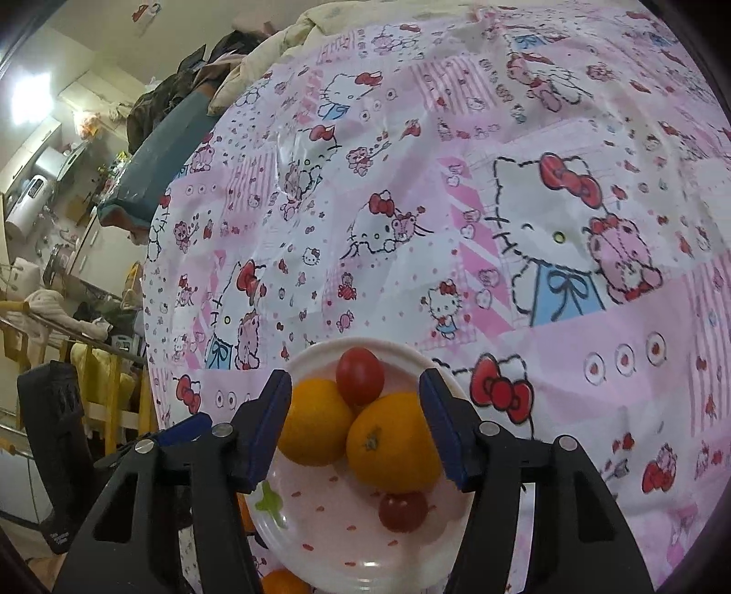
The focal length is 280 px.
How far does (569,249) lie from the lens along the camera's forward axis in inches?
5.49

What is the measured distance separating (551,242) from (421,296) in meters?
0.100

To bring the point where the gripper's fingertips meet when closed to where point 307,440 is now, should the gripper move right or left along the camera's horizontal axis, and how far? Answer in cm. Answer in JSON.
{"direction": "left", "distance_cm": 3.0}

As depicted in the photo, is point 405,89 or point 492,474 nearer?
point 492,474

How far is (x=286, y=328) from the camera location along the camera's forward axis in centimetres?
24.6

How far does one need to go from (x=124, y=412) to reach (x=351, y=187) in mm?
1686

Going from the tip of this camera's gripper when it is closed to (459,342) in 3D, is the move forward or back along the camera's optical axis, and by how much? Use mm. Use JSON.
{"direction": "forward", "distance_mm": 38}

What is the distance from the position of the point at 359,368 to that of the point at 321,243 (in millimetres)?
126

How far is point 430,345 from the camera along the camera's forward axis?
0.179m

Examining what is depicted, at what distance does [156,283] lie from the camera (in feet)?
1.263

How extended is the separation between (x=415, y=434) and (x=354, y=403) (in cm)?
4.8

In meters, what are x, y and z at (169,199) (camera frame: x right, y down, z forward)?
(-0.313, -0.177, 0.379)

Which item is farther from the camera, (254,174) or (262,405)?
(254,174)

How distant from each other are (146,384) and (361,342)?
154.9cm

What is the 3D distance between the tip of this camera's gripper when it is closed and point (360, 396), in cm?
4.0

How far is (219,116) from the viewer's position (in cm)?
54.1

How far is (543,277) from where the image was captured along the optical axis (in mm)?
146

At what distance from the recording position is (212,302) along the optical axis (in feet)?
1.067

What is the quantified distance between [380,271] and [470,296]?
0.073 metres

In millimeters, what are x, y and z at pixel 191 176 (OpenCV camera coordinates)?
(-274, -216, 382)

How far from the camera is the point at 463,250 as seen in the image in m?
0.186

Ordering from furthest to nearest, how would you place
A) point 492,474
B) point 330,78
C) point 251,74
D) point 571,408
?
point 251,74 → point 330,78 → point 571,408 → point 492,474

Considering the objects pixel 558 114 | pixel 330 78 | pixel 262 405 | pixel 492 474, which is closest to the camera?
pixel 492 474

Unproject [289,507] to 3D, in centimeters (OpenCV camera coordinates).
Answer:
(-5.4, 17.0, 18.7)

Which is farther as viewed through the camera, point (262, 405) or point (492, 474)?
point (262, 405)

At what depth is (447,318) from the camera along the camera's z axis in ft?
0.582

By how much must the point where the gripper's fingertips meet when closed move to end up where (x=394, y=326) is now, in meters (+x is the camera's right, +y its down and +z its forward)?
(0.027, -0.021, 0.070)
